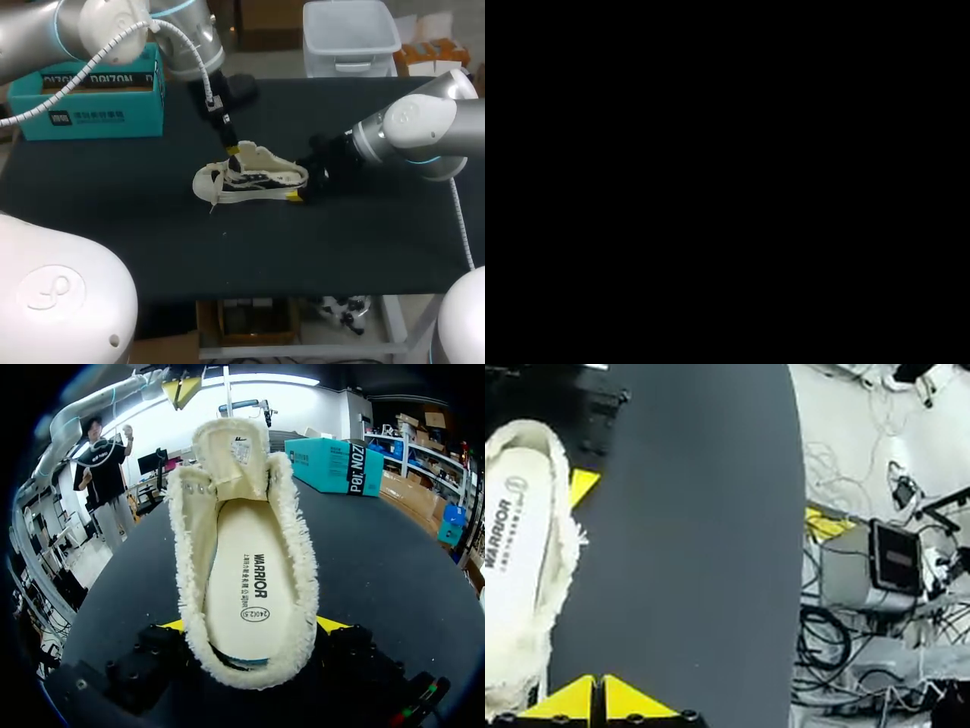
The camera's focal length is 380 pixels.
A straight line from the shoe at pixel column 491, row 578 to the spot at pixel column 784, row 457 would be 30.3 cm long.
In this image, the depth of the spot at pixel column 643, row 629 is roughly 28.7 cm.
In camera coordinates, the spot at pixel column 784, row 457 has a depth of 39.6 cm.
